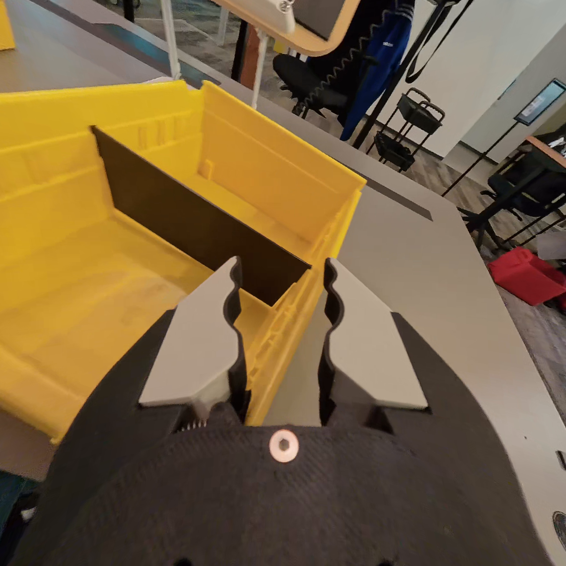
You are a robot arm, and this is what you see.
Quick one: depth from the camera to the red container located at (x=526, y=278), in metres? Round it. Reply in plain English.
The depth of the red container located at (x=526, y=278) is 1.98 metres.
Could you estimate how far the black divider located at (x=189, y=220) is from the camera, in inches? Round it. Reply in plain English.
In this image, the depth of the black divider located at (x=189, y=220) is roughly 8 inches.
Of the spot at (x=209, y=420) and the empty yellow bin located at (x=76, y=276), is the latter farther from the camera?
Yes
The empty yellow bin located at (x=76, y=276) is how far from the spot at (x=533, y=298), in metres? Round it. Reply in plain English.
distance from the spot at (x=533, y=298) to the empty yellow bin located at (x=76, y=276) is roughly 2.99 metres
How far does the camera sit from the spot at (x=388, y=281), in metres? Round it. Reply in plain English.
The spot at (x=388, y=281) is at a depth of 0.34 metres.
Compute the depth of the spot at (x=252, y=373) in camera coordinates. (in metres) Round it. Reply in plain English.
The spot at (x=252, y=373) lies at roughly 0.14 metres from the camera.
